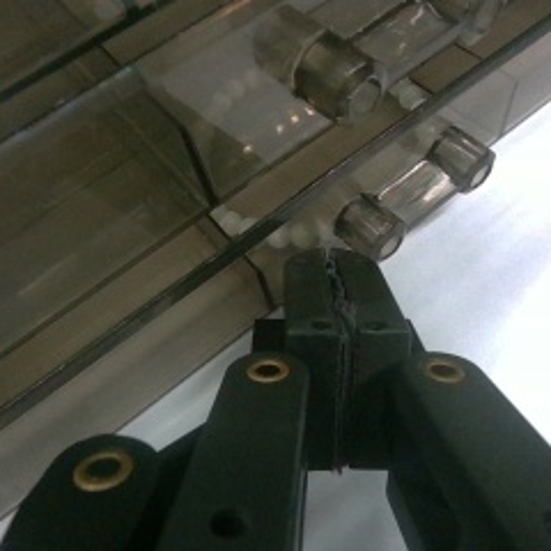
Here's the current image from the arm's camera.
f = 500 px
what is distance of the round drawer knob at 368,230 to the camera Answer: About 3.5 inches
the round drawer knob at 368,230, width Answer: About 0.5 inches
